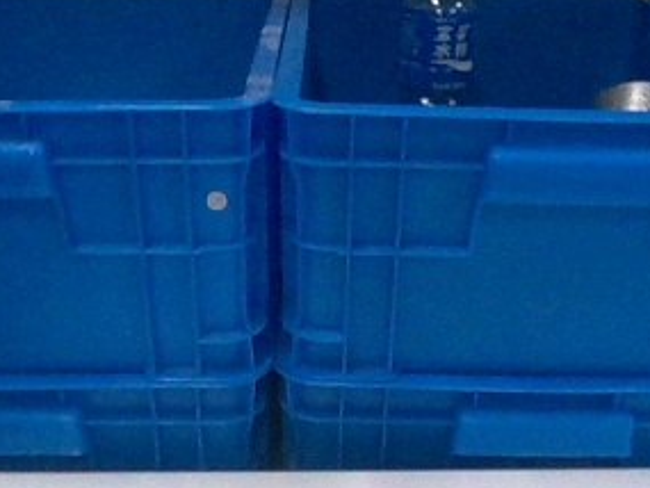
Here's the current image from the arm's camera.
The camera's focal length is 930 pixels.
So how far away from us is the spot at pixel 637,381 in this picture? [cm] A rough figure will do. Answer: That's 53 centimeters.
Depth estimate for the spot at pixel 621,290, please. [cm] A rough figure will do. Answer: It's roughly 51 centimeters from the lens.
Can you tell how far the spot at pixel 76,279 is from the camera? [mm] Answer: Somewhere near 491 millimeters.
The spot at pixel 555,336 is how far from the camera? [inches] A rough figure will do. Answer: About 20 inches.
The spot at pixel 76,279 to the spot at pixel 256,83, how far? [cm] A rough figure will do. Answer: roughly 14 centimeters
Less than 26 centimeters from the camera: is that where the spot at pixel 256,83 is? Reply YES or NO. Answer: NO.
